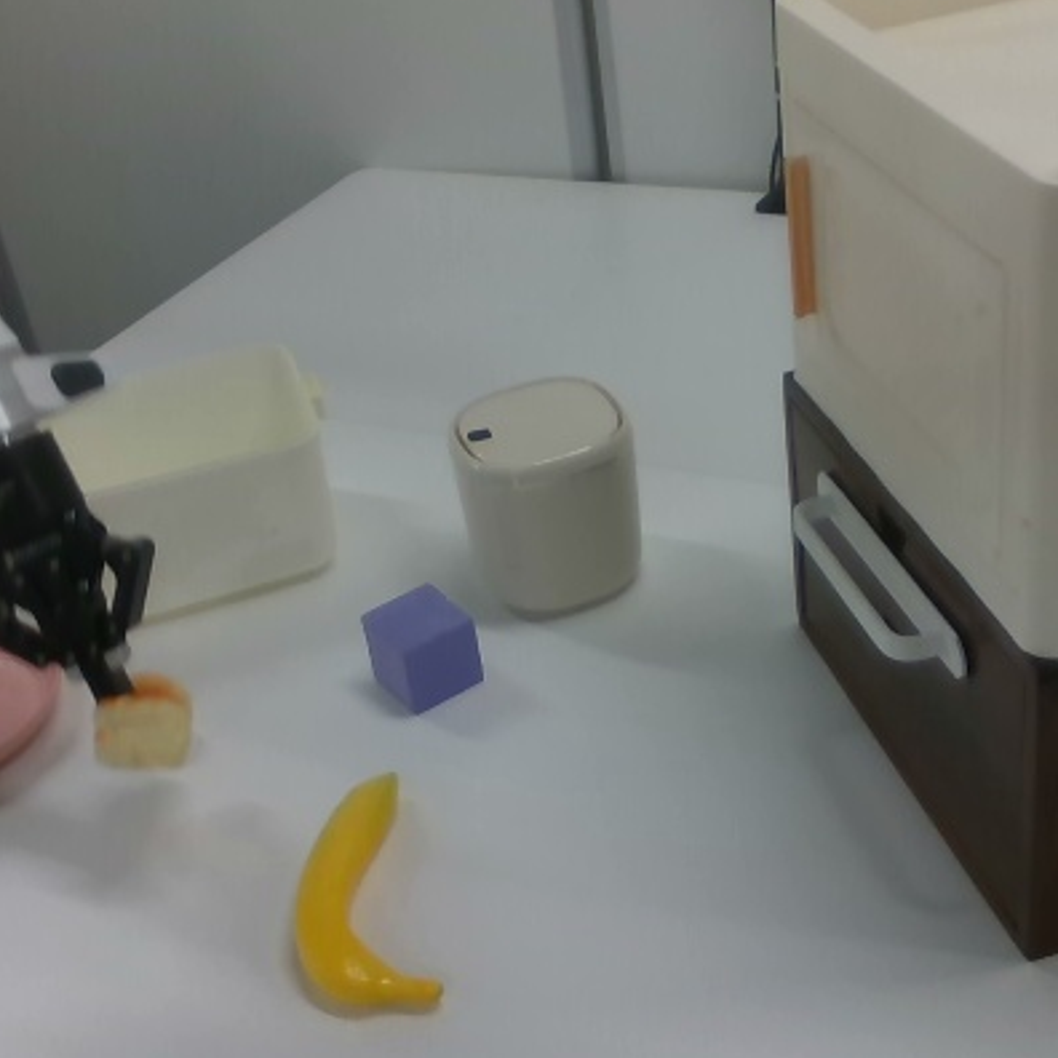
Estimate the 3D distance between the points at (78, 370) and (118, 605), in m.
0.15
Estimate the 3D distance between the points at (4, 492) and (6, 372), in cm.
7.2
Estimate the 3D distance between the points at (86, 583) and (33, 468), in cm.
7.8
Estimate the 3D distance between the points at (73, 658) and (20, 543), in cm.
7.9
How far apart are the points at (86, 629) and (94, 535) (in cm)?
6.0
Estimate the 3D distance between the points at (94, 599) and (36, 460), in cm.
9.5
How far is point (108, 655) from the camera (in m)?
1.02
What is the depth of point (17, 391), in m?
0.98
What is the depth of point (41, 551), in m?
1.00
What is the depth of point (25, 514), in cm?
97.6
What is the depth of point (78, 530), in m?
1.00
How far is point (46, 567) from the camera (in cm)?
99.6
